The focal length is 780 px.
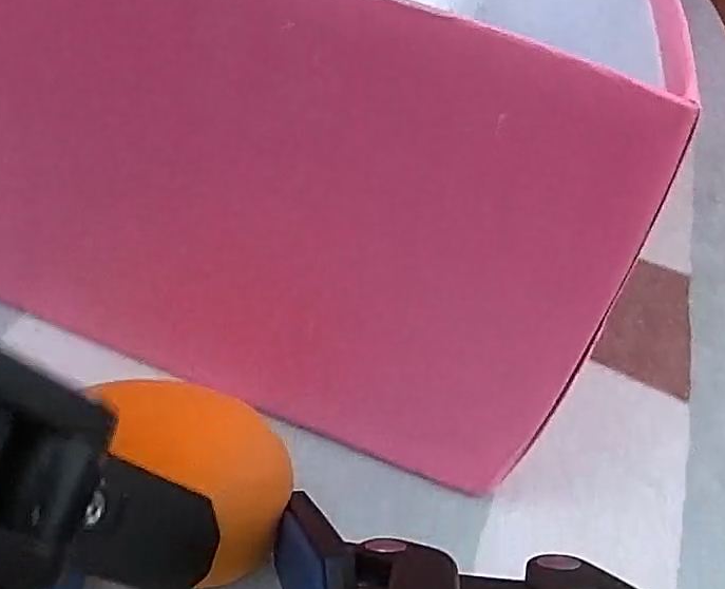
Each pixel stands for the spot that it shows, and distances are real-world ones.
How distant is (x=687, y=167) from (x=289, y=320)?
0.667 ft

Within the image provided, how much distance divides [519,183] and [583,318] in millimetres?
30

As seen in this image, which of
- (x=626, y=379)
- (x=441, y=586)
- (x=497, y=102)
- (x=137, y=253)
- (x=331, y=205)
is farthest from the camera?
(x=626, y=379)

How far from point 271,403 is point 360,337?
3.5cm

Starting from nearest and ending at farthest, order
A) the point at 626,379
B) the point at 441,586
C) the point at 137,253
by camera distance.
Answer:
the point at 441,586 < the point at 137,253 < the point at 626,379

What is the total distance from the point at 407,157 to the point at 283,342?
0.056m

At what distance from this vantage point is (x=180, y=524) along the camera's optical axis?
10.8cm

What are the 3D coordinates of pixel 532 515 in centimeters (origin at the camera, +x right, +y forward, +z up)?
(4.4, 18.6, -5.3)

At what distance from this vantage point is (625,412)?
0.726ft

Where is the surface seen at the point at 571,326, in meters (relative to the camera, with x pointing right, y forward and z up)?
(0.040, 0.146, -0.006)

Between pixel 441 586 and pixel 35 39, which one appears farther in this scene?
pixel 35 39

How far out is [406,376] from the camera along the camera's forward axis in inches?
6.56

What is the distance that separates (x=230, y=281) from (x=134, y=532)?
2.96 inches

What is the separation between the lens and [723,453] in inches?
8.62

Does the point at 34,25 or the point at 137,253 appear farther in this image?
the point at 137,253

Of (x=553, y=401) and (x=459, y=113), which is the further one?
(x=553, y=401)

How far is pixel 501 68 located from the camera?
4.70 inches

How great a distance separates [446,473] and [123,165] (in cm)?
10.1

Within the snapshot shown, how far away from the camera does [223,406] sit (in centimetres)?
13.2

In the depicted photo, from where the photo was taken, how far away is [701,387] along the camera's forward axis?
238 mm

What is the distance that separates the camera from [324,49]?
4.95 inches

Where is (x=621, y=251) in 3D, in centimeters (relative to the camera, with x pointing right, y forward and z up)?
(4.6, 13.3, 0.8)

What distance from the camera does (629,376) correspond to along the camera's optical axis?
233 millimetres
